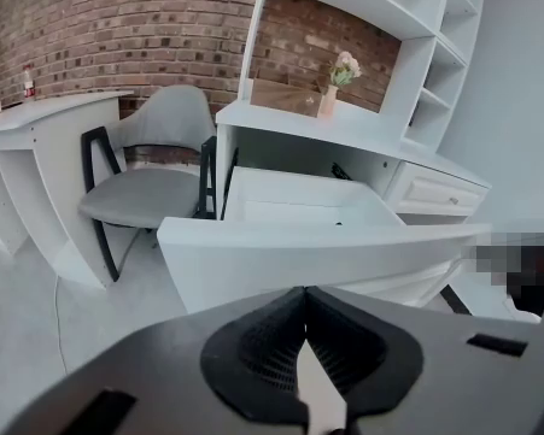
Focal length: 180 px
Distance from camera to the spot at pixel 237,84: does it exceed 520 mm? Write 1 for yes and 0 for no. 1
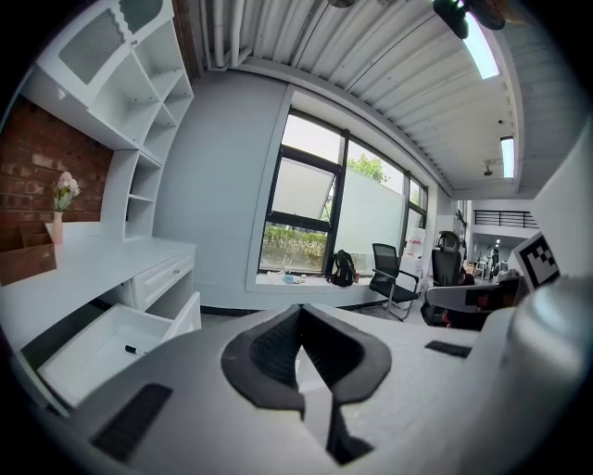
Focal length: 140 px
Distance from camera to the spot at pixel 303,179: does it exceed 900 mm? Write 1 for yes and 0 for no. 1
